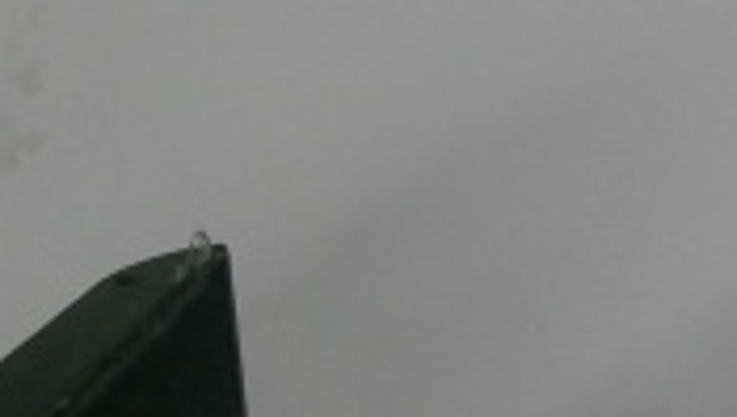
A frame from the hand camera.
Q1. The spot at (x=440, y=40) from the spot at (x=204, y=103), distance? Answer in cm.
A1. ~5.6 centimeters

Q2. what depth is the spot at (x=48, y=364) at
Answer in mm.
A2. 78 millimeters.

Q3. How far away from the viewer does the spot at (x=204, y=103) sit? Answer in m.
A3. Depth: 0.220 meters.

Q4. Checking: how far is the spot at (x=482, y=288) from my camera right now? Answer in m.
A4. Approximately 0.171 meters.

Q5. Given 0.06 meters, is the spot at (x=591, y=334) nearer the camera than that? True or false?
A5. false

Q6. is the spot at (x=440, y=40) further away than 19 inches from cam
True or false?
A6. false

